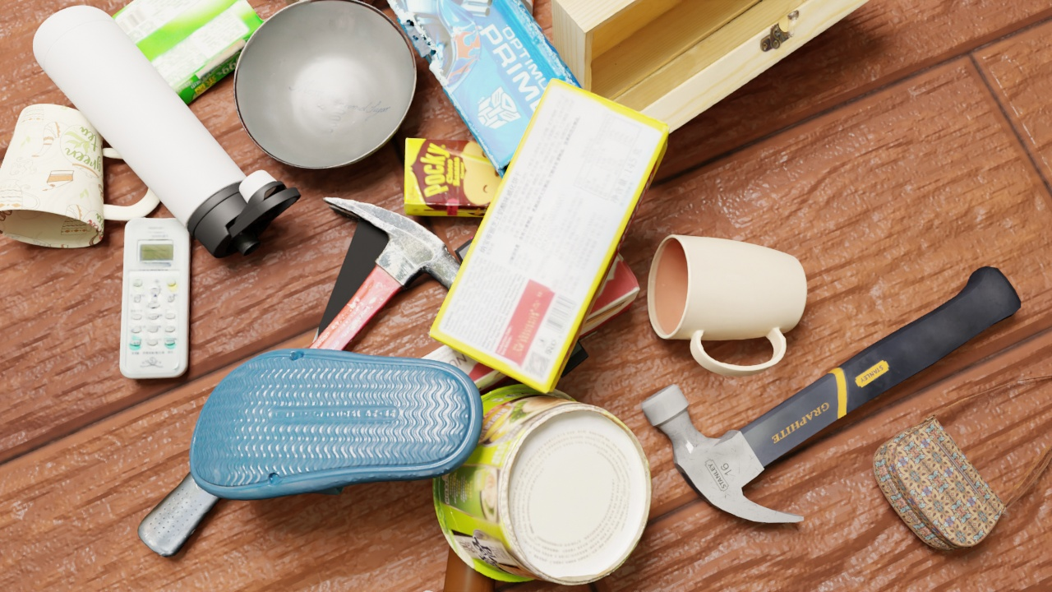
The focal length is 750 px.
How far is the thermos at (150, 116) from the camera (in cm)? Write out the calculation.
Edges: (41, 23), (263, 230)
Real span across the view ≈ 24.3 cm
Span in the image = √((263 − 41)² + (230 − 23)²) = 304 px
Distance from the camera = focal length × real span ÷ span in the image = 750 × 24.3 ÷ 304 = 60.0 cm
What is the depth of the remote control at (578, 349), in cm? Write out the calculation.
Edges: (467, 240), (577, 366)
Real span across the view ≈ 12.3 cm
Span in the image = √((577 − 467)² + (366 − 240)²) = 167 px
Distance from the camera = focal length × real span ÷ span in the image = 750 × 12.3 ÷ 167 = 55.2 cm
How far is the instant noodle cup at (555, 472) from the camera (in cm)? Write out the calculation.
Edges: (433, 486), (651, 486)
Real span across the view ≈ 15.6 cm
Span in the image = 651 − 433 = 218 px
Distance from the camera = focal length × real span ÷ span in the image = 750 × 15.6 ÷ 218 = 53.7 cm
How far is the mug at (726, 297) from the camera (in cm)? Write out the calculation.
Edges: (647, 305), (806, 305)
Real span across the view ≈ 12.4 cm
Span in the image = 806 − 647 = 159 px
Distance from the camera = focal length × real span ÷ span in the image = 750 × 12.4 ÷ 159 = 58.5 cm
